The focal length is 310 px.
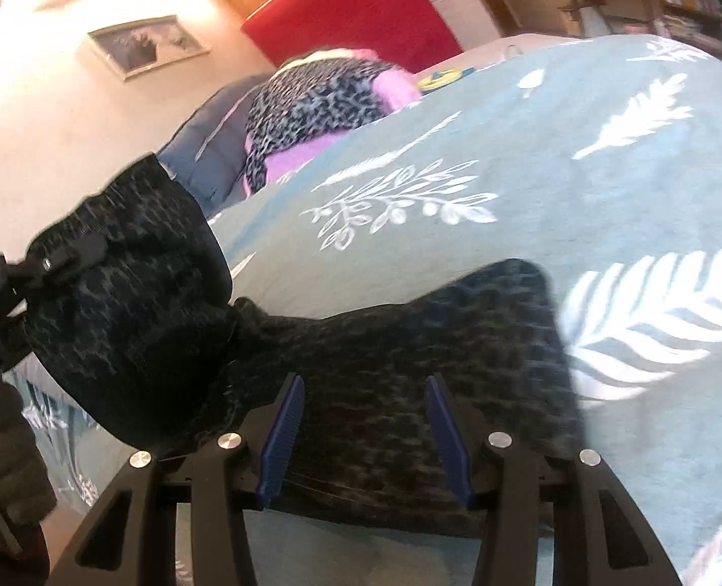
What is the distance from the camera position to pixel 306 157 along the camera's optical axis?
3.300 ft

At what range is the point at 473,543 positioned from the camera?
0.364ft

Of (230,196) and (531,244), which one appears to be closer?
(531,244)

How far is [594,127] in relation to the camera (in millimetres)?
254

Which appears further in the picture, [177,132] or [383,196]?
[177,132]

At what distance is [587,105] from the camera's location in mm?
283

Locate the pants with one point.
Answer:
(415,356)

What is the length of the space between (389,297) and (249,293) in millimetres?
272

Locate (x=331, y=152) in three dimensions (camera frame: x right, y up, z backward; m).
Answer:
(-0.065, 0.304, -0.633)

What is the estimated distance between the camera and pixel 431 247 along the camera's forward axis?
11.49 inches

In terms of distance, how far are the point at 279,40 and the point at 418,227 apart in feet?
11.693

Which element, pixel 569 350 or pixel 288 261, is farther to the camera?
pixel 288 261

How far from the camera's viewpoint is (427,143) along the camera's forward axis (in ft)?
1.488

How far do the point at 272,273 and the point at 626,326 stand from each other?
43.7cm

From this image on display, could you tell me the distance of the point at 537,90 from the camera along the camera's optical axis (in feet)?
1.196

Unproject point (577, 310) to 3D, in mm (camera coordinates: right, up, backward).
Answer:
(135, -10, -163)

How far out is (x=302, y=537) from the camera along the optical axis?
6.31 inches

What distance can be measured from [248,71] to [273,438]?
10.698 ft
